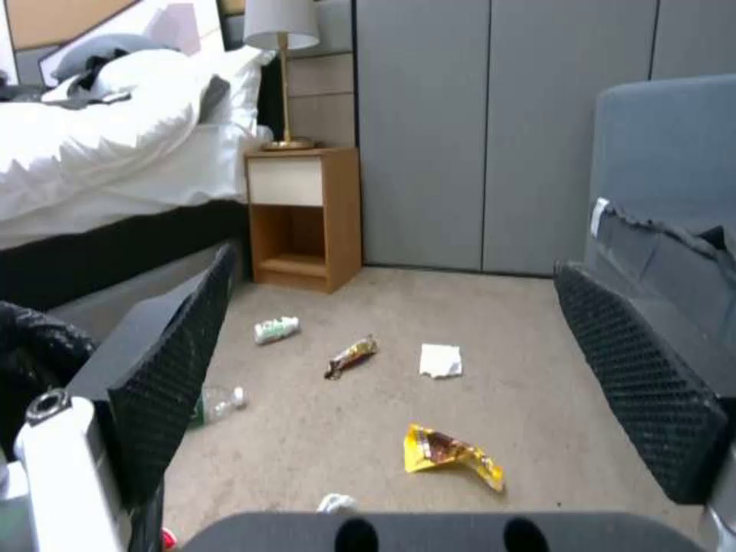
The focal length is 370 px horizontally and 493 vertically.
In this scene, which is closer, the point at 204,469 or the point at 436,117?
the point at 204,469

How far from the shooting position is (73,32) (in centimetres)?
198.1

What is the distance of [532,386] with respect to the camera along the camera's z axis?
2.955 ft

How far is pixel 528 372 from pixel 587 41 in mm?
993

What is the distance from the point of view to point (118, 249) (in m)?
1.044

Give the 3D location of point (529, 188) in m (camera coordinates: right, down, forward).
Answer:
(0.653, -0.271, 1.516)

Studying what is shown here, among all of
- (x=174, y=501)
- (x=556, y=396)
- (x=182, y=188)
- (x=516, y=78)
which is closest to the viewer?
(x=174, y=501)

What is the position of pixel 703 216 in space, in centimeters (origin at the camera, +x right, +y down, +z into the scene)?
(75.2, -10.2, 82.9)

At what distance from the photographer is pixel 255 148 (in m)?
1.548

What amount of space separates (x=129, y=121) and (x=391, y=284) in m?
0.992

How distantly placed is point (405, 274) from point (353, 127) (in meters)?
0.543

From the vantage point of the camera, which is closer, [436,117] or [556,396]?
[556,396]

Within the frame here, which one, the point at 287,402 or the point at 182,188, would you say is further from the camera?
the point at 182,188

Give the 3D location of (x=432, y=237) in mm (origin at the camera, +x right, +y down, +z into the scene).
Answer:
(283, -134, 1686)

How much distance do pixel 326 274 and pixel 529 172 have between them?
87.7 centimetres

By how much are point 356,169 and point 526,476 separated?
118.8 centimetres

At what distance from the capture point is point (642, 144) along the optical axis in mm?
1211

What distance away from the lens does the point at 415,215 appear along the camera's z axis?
168.6cm

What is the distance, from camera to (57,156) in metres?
0.839

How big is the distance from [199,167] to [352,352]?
29.13 inches

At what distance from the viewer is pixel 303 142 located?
155.3 cm

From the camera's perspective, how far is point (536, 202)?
1522 mm

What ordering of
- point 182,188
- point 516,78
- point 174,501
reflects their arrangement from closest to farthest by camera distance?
1. point 174,501
2. point 182,188
3. point 516,78
